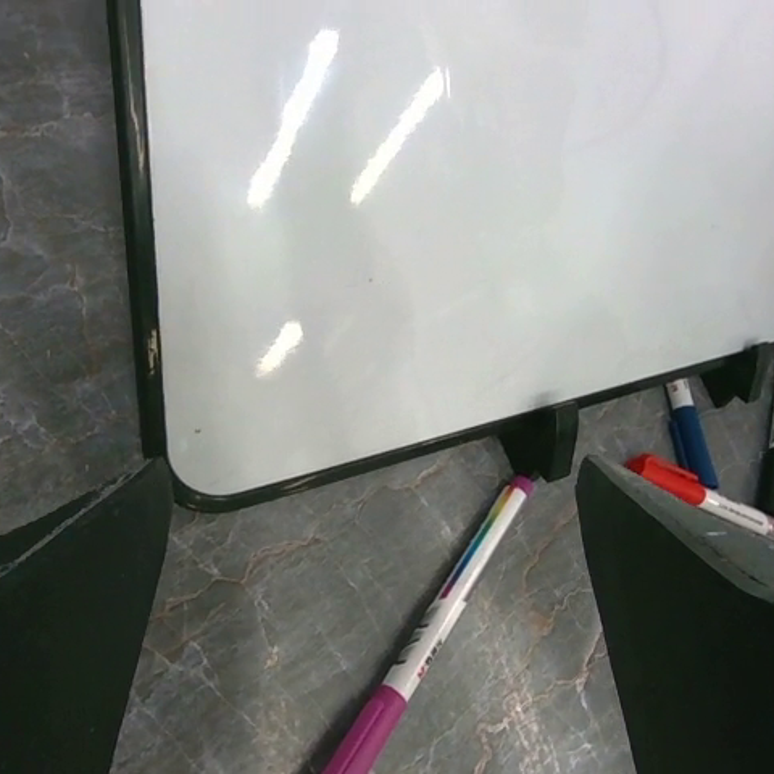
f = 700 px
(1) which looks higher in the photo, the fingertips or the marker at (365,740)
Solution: the fingertips
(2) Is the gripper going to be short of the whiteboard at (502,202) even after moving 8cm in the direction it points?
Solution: yes
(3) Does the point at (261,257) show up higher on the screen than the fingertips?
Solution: yes
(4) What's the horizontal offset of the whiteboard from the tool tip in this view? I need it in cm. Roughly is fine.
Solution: right 4cm
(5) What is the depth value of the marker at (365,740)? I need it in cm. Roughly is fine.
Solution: 21cm
